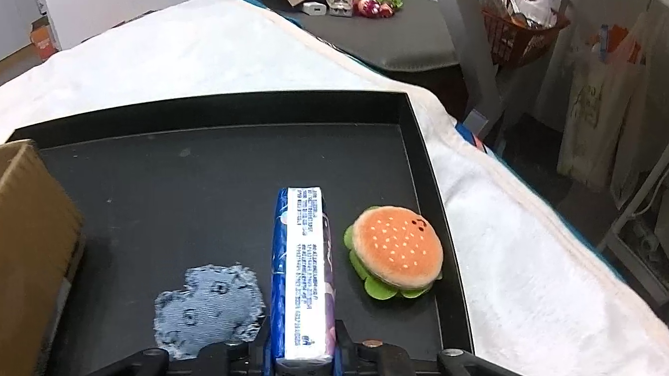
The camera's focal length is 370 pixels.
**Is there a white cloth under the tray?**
Yes, there is.

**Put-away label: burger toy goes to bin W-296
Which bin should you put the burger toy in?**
W-296

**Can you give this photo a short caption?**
Gripper and objects over a black tray

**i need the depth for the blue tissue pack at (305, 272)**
11.6cm.

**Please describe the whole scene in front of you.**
A black tray sits on a white cloth, holding a burger-shaped toy with a smiling face and a piece of light blue fabric. A blue and white packet with printed text is at my gripper, and part of a brown cardboard box is at the left. In the background are a dark seat, a basket and some plastic bags.

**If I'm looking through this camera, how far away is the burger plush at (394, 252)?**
20.2cm.

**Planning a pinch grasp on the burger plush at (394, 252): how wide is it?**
5.3cm.

